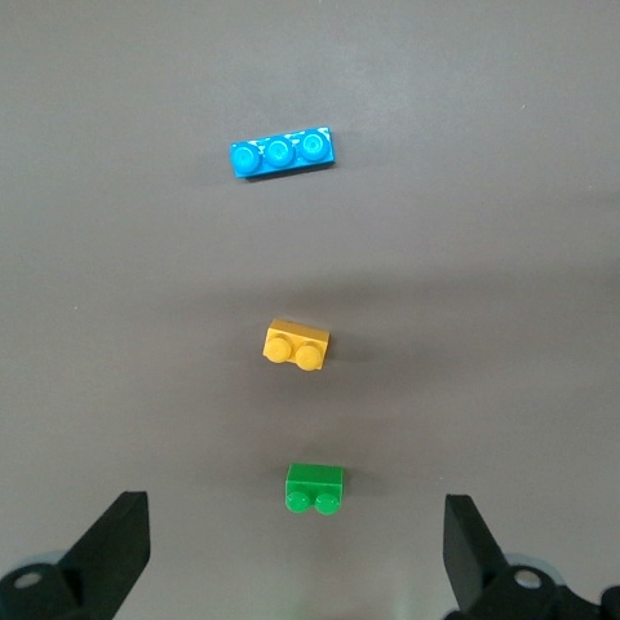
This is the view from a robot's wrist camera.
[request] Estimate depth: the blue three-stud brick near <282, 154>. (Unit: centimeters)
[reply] 45.1
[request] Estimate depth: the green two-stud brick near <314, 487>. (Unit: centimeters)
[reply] 55.5
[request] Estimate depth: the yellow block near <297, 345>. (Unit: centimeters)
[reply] 50.8
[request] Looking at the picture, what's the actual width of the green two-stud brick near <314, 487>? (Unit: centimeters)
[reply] 6.3
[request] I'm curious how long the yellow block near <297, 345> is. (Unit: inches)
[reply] 2.5
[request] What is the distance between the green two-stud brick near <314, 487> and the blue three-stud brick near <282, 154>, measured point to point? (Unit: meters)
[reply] 0.353
